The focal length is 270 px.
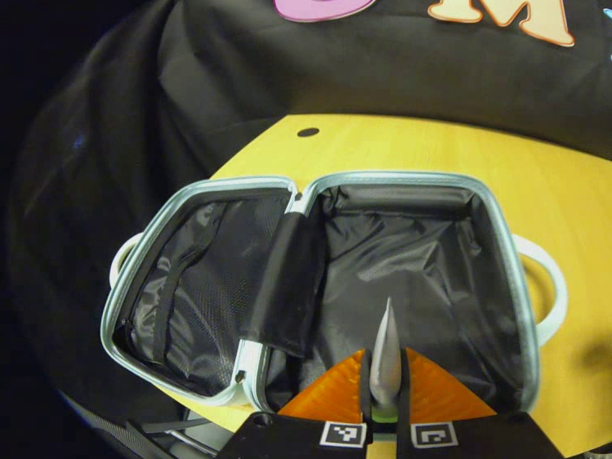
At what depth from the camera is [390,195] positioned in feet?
1.03

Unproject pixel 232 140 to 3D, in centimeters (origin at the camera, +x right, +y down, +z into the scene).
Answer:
(-25.7, -31.9, 79.0)

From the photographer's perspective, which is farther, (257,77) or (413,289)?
(257,77)

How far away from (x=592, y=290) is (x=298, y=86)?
2.585ft

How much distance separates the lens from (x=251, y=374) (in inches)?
6.99

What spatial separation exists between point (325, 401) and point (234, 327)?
0.20 meters

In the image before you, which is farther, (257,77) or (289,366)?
(257,77)

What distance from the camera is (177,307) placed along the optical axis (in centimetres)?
29.2

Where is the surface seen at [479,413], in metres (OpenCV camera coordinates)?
(0.054, 0.075, 0.055)

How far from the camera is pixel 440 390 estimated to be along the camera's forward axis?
0.255 ft

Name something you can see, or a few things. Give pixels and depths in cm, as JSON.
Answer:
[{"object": "slim silvery tube", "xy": [386, 353], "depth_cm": 9.9}, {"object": "open case", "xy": [325, 289], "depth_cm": 28.8}, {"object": "worktop", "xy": [602, 255], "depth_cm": 19.8}]

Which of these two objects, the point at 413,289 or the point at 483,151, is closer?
the point at 413,289

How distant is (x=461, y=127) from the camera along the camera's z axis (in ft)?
1.71

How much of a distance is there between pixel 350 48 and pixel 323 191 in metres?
0.44

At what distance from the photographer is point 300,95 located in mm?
626

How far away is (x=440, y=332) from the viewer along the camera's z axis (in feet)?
0.71

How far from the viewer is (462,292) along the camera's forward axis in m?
0.23

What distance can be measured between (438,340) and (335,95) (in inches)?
25.40
